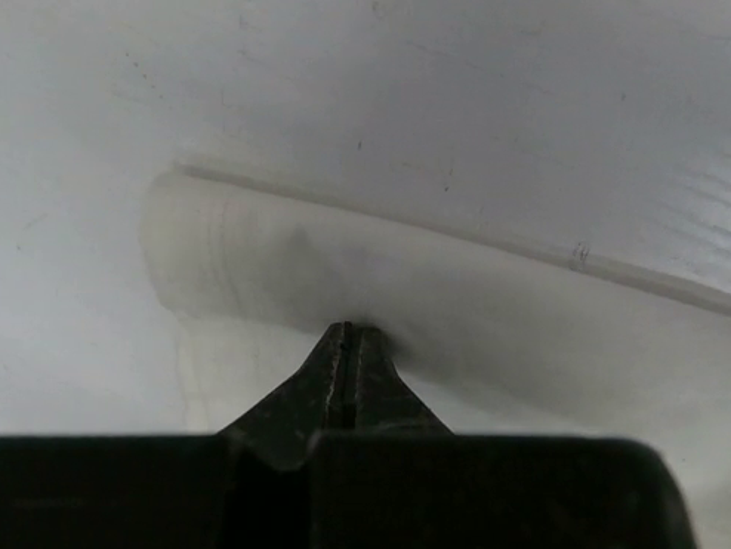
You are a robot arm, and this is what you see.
Q: How far into the scene is the spot at pixel (45, 363), counting from the camera, in centimeters?
A: approximately 22.7 centimetres
Q: Could you estimate how far the spot at pixel (332, 324) is from the camera, in centimeters?
A: approximately 14.6 centimetres
Q: Pick the nearer of the spot at pixel (96, 173) and the spot at pixel (197, 361).
A: the spot at pixel (96, 173)
Q: Tell me the distance from the viewpoint to the spot at pixel (102, 166). In centimeters, please.
A: approximately 15.5 centimetres
Q: Straight-line distance, the spot at pixel (96, 173) to the spot at pixel (197, 361), in centimeters?
A: approximately 6.4 centimetres
